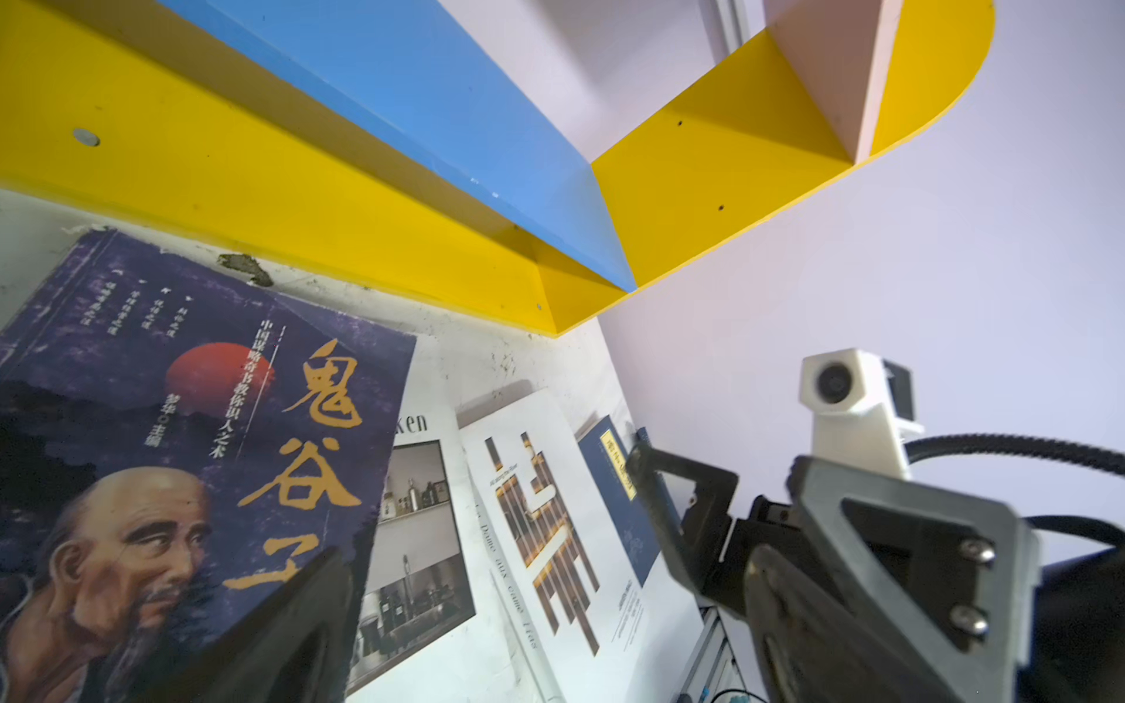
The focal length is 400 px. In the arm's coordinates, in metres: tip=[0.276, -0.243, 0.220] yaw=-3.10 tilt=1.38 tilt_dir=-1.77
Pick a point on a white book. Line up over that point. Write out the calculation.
White book: pixel (556, 538)
Where the gripper would land: (216, 669)
Gap right in the picture: about 0.255 m
Gap up in the picture: about 0.133 m
Picture right, in the arm's axes = (cos(yaw), sin(yaw)) = (cos(-3.10), sin(-3.10)) = (-0.999, -0.042)
Picture up, in the arm's axes = (-sin(yaw), cos(yaw)) = (0.042, -0.999)
Move = gap right * picture right + gap up * picture up = 0.255 * (-0.999, -0.042) + 0.133 * (0.042, -0.999) = (-0.249, -0.144) m
Goal = tip + move = (0.276, -0.243) + (-0.249, -0.144) = (0.027, -0.387) m
Length of the move = sqrt((-0.249)^2 + (-0.144)^2) = 0.288 m
Lined up before moving (within 0.02 m)? 0.288 >= 0.02, so no
